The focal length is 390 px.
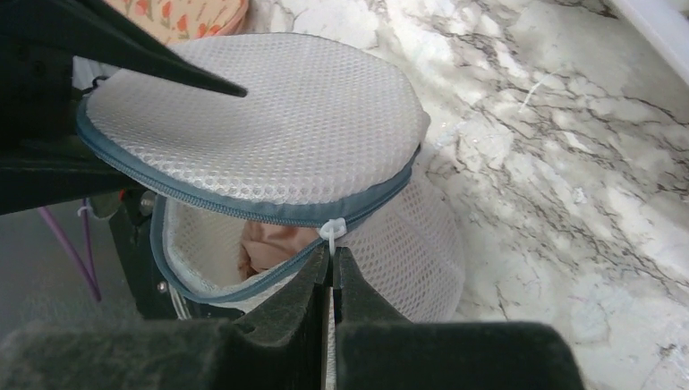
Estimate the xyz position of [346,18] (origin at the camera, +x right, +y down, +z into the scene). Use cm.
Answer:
(0.2, -16.8, 37.2)

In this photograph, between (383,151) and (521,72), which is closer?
(383,151)

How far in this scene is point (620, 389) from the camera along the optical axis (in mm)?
218

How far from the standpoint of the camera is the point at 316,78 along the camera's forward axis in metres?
0.189

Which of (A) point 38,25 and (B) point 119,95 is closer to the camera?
(A) point 38,25

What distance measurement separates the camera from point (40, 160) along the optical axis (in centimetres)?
12.8

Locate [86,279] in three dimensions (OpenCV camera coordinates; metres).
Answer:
(-0.323, 0.106, 0.483)

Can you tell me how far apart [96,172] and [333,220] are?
0.086 meters

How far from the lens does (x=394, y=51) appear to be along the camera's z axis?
33.9 centimetres

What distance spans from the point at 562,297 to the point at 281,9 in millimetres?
378

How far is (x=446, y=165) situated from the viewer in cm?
29.6

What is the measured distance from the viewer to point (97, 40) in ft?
0.414

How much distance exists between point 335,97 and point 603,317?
0.207 m

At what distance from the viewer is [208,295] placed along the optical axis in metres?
0.178

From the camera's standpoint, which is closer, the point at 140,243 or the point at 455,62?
the point at 455,62

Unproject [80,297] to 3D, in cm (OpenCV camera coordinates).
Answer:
(-33.4, 13.0, 48.8)

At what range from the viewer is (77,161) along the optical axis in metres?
0.135

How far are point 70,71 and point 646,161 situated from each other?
31.3cm

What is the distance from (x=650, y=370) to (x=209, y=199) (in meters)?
0.255

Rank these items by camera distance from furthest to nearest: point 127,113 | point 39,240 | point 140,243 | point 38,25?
point 39,240
point 140,243
point 127,113
point 38,25

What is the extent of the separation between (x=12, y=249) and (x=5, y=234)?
0.118 feet

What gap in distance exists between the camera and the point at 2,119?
0.143 meters

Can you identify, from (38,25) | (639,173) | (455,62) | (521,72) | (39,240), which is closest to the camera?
(38,25)
